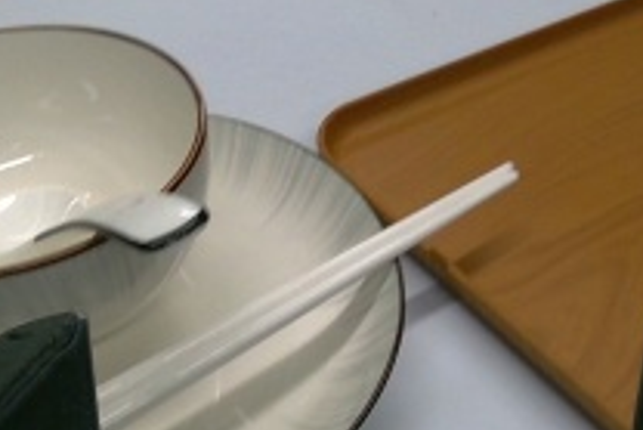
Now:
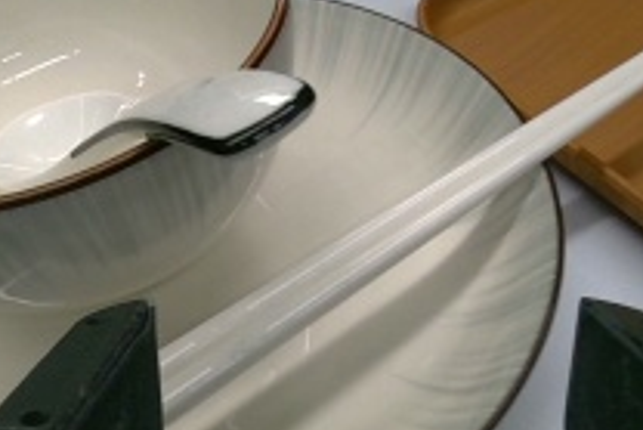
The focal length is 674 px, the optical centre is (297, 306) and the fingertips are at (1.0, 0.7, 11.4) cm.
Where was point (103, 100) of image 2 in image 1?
[58, 194]
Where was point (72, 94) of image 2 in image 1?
[33, 187]
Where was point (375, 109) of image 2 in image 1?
[277, 211]
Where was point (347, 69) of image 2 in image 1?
[257, 179]
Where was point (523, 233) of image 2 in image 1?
[379, 311]
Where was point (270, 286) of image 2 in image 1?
[183, 342]
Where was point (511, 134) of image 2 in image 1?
[374, 236]
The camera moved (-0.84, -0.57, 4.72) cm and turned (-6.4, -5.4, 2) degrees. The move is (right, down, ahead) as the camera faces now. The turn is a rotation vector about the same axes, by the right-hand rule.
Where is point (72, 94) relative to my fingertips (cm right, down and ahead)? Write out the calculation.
In image 1: (33, 187)
Lens distortion: small
Corrected for the turn = (33, 187) rotated by (6.4, 5.4, -2) degrees = (93, 121)
Disparity in y = 121 - 94 = 27 px
Pixels from centre = 121 - 306 = -185 px
Depth = (focal length · move down - pixels from centre · move ahead) / disparity = (674 · (-0.57) - (-185) · 4.72) / 27 = (-384.18 - (-873.2)) / 27 = 489.02 / 27 = 18.1 cm
Right of the camera = (x - centre x) · depth / focal length = (72 - 297) · 18.1 / 674 = -6.0 cm
Down from the camera = (y - centre y) · depth / focal length = (94 - 306) · 18.1 / 674 = -5.7 cm
From the fingertips = (right, down, depth) - fingertips = (-6.0, -5.7, 18.1) - (1.0, 0.7, 11.4) = (-7.0, -6.4, 6.7) cm
Would closing now pinch that exact spot? no
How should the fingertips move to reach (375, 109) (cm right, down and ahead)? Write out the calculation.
In image 1: (277, 211)
Lens distortion: small
Corrected for the turn = (277, 211) rotated by (6.4, 5.4, -2) degrees = (336, 132)
Disparity in x = 336 - 375 = -39 px
Pixels from centre = 336 - 297 = 39 px
Depth = (focal length · move right - pixels from centre · move ahead) / disparity = (674 · (-0.84) - 39 · 4.72) / (-39) = (-566.16 - 184.08) / (-39) = -750.24 / (-39) = 19.2 cm
Right of the camera = (x - centre x) · depth / focal length = (375 - 297) · 19.2 / 674 = 2.2 cm
Down from the camera = (y - centre y) · depth / focal length = (109 - 306) · 19.2 / 674 = -5.6 cm
From the fingertips = (right, down, depth) - fingertips = (2.2, -5.6, 19.2) - (1.0, 0.7, 11.4) = (1.2, -6.3, 7.8) cm
Would closing now pinch that exact spot? no
